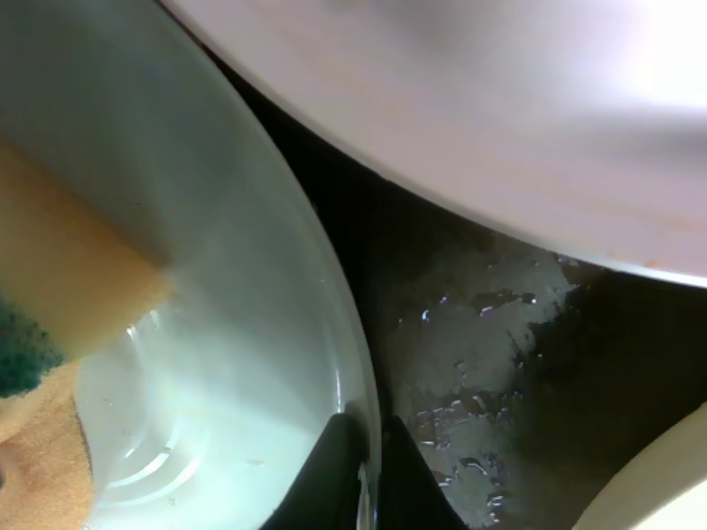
Please report the distance between the lens and the point at (92, 24). In meters, please. Just the number.
0.074

Estimate the camera's range to the point at (667, 156). In meters, please. Just the number.
0.062

Could you estimate how far the point at (545, 37) is from the camera? In meters, please. Just the number.
0.061

